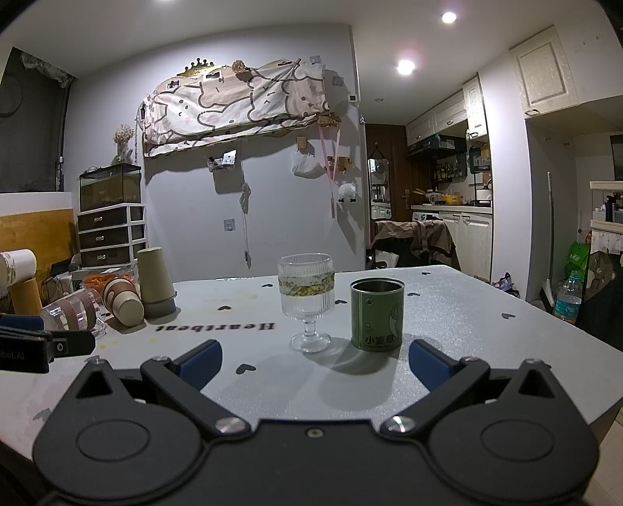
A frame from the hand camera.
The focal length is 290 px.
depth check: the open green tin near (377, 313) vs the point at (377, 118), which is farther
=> point at (377, 118)
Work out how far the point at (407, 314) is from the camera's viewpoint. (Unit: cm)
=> 46.7
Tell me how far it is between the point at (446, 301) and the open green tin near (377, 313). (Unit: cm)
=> 23.7
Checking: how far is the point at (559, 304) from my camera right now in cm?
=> 116.7
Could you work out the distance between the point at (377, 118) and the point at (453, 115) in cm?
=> 110.5
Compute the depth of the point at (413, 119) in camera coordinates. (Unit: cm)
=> 292.2
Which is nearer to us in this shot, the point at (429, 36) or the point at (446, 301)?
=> point at (446, 301)
